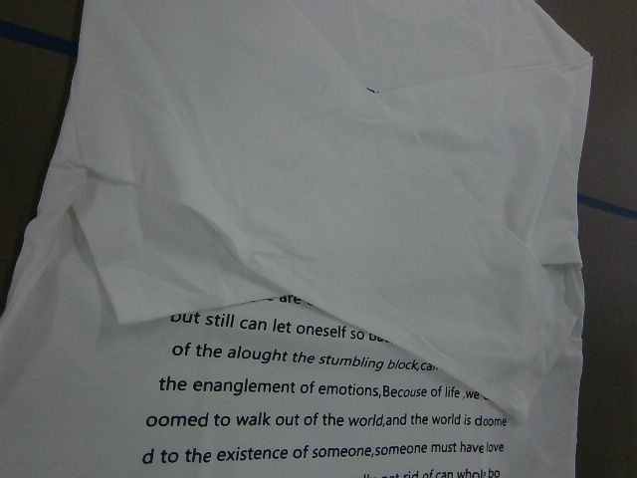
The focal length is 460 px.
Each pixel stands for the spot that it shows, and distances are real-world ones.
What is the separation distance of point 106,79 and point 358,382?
0.28m

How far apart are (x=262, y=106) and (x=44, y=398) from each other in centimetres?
23.9

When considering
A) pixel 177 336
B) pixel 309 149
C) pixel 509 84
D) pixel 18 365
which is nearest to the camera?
pixel 18 365

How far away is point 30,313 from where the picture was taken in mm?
269

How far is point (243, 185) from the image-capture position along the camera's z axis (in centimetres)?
33.5

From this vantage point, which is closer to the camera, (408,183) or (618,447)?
(408,183)

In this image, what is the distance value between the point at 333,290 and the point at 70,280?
18.1cm

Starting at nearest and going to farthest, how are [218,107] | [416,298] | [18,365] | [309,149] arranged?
1. [18,365]
2. [218,107]
3. [309,149]
4. [416,298]

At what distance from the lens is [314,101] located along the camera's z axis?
14.43 inches

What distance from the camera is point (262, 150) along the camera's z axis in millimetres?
344

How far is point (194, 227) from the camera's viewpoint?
31.7 centimetres

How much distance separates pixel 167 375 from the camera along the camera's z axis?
0.986ft

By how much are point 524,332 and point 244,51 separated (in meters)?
0.35

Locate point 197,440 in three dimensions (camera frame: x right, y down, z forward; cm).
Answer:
(-8.0, 13.1, 30.5)

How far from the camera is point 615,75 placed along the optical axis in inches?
21.94

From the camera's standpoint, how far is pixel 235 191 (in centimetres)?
33.1

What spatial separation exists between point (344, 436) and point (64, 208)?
0.25 metres

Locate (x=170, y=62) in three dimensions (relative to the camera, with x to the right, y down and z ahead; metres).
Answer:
(-0.103, -0.125, 0.321)

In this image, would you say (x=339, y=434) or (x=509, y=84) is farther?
(x=509, y=84)

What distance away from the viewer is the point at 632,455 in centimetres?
50.3

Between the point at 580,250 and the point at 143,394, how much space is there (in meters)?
0.45

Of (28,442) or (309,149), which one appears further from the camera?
(309,149)

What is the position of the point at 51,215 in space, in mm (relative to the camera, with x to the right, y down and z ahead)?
(-162, -16, 280)
